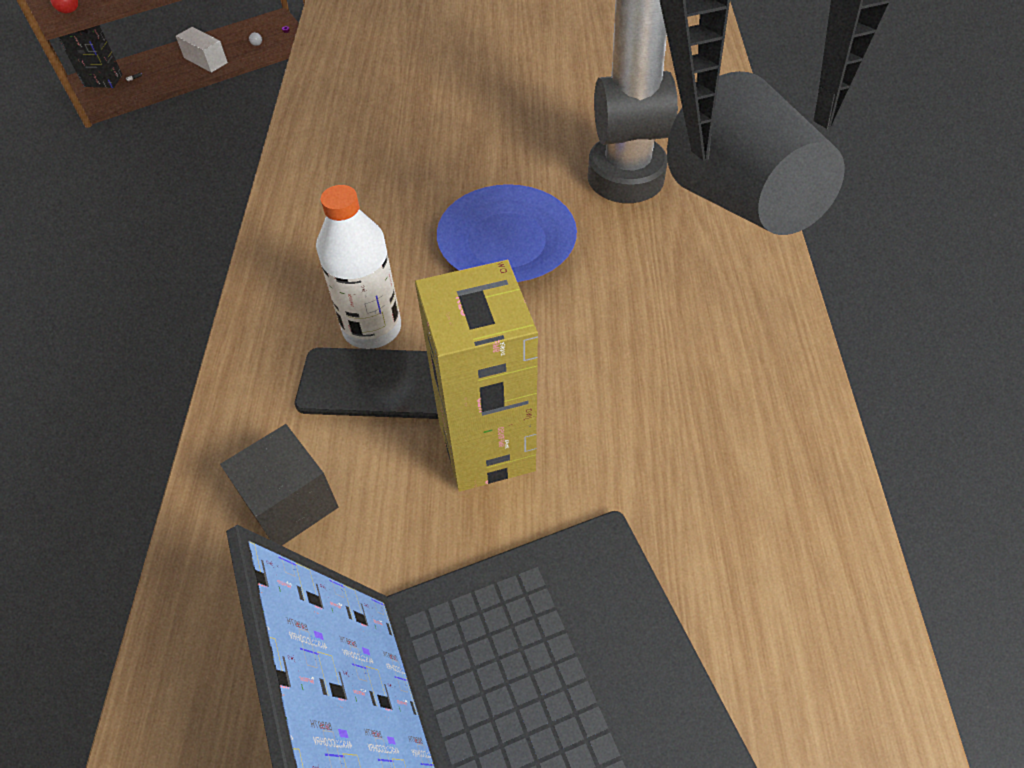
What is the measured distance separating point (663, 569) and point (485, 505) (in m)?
0.157

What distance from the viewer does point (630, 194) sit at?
874mm

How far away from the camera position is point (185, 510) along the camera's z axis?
67.4 centimetres

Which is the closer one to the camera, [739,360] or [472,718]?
[472,718]

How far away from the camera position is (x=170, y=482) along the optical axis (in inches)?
27.19

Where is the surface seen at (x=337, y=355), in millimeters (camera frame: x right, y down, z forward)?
(-169, -28, 760)

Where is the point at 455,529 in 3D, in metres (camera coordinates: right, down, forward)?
(-0.048, 0.123, 0.659)

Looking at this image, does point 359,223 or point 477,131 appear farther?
point 477,131

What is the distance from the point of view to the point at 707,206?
88.5 cm

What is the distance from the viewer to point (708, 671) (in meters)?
0.588

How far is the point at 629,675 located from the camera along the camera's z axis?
576 millimetres

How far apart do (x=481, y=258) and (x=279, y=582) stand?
0.461 m

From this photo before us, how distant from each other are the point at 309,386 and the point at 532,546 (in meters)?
0.266

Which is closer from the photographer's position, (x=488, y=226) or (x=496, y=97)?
(x=488, y=226)

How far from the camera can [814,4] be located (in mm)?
2477

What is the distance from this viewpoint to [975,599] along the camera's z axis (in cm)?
135.3

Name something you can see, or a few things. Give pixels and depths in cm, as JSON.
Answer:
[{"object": "bottle", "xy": [357, 271], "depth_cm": 68.7}, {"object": "box", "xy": [482, 371], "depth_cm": 55.0}]

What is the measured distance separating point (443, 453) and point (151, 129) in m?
1.898
